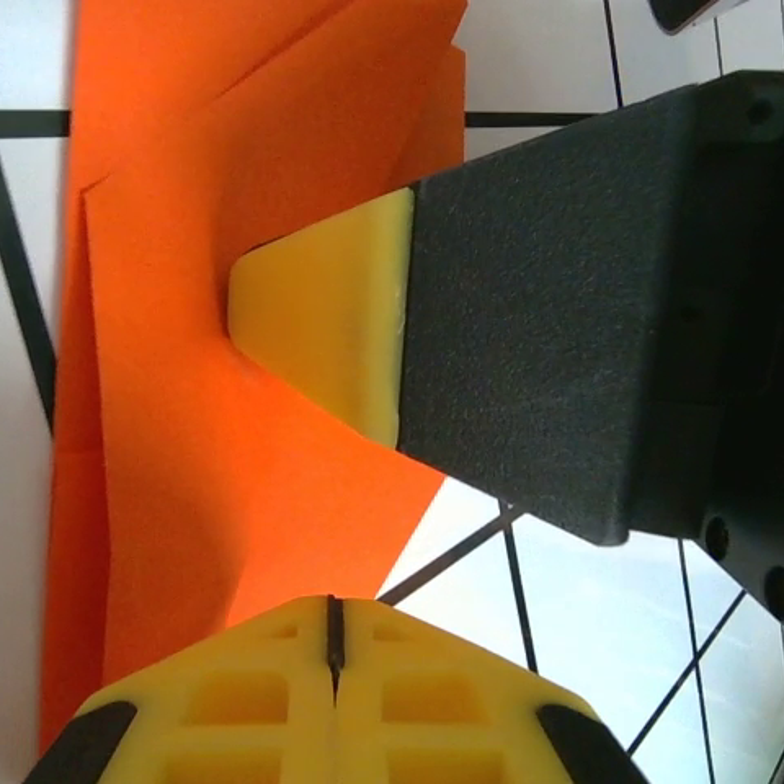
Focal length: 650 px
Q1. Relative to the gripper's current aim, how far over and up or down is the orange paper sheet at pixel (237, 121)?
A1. left: 1.8 cm / up: 6.5 cm

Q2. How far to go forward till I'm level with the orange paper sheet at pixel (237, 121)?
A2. 5.5 cm

